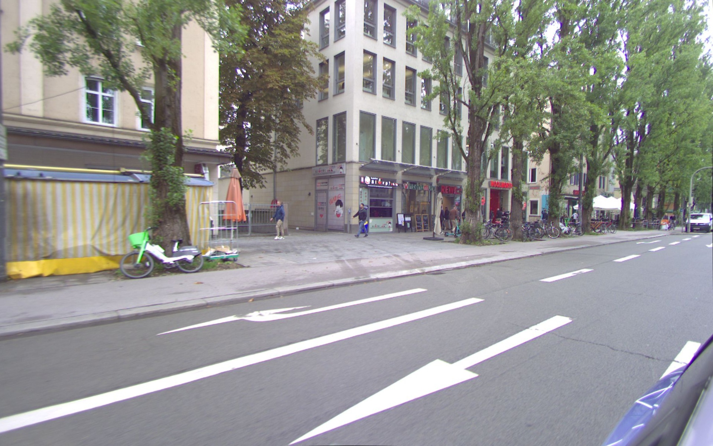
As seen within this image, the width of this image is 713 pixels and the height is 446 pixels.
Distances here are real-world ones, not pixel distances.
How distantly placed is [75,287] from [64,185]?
272 cm

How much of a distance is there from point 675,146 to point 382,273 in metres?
50.1

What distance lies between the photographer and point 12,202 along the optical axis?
7.70 metres

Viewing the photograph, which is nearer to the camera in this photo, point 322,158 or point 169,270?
point 169,270

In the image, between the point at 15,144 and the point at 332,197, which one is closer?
the point at 15,144

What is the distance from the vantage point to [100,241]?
333 inches

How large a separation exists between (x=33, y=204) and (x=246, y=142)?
17385 mm

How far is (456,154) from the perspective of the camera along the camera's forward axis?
97.4 ft

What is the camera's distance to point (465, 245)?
1628 cm

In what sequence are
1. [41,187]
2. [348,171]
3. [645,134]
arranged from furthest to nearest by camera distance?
[645,134] → [348,171] → [41,187]

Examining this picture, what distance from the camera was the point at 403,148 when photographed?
978 inches

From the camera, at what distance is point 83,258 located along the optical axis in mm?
8181

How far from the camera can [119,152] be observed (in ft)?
42.9

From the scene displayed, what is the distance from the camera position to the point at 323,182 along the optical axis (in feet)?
79.9

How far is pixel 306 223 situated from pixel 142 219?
1685 cm

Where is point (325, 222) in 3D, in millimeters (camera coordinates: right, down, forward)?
(-1755, 210, 24275)

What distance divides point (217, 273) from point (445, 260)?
22.7ft

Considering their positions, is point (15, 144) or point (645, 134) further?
point (645, 134)

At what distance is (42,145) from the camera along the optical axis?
462 inches

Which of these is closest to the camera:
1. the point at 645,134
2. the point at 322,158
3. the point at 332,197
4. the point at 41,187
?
the point at 41,187

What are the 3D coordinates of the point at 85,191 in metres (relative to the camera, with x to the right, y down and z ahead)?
(-6.11, -0.61, 8.47)

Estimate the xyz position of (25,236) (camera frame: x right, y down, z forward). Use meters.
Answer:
(-6.85, 0.35, 7.74)

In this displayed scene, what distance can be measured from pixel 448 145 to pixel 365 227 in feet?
39.3
